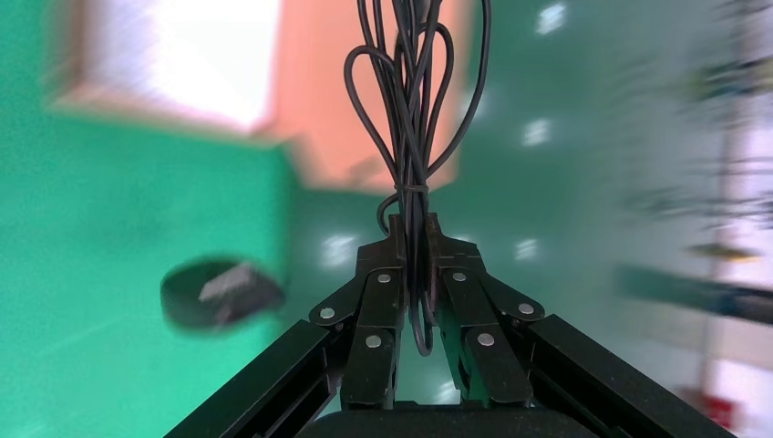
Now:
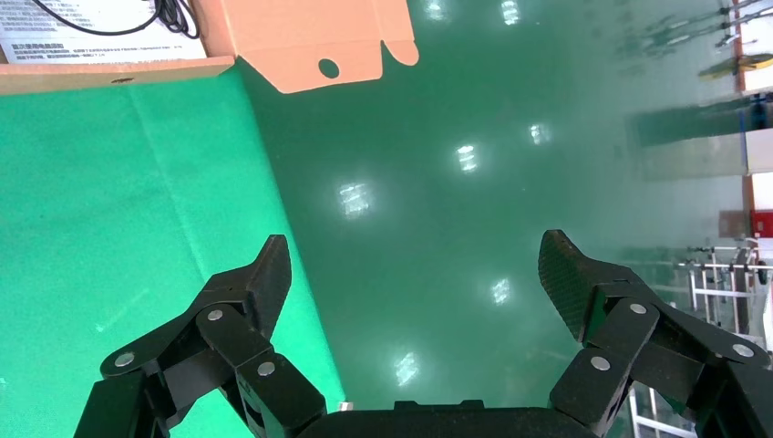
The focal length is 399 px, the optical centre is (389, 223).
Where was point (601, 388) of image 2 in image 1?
on the gripper
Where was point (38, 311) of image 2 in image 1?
[54, 306]
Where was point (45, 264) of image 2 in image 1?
[80, 262]
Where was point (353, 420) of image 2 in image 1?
on the gripper
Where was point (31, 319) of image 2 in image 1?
[44, 312]
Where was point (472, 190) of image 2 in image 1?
hidden
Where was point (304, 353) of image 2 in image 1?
hidden
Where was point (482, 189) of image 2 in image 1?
hidden
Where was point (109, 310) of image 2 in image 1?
[116, 324]
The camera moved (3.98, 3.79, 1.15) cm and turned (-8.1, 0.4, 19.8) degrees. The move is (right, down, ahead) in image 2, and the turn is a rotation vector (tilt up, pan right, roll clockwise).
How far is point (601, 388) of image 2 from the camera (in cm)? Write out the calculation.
Match in image 1: it moves with the camera, so can't triangulate
Depth by eye ≈ 7.4 cm
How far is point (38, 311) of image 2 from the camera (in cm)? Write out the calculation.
Match in image 1: (54, 306)
Lens distortion: small
Corrected for the turn = (54, 306) rotated by (8.1, -0.4, -19.8) degrees = (99, 354)
Parallax in x = 99 - 38 = 61 px
Pixels from centre = 99 - 389 = -290 px
Depth = (focal length × move right - pixels from centre × move ahead) / parallax = (399 × 3.98 - (-290) × 1.15) / 61 = (1588.02 - (-333.5)) / 61 = 1921.52 / 61 = 31.5 cm
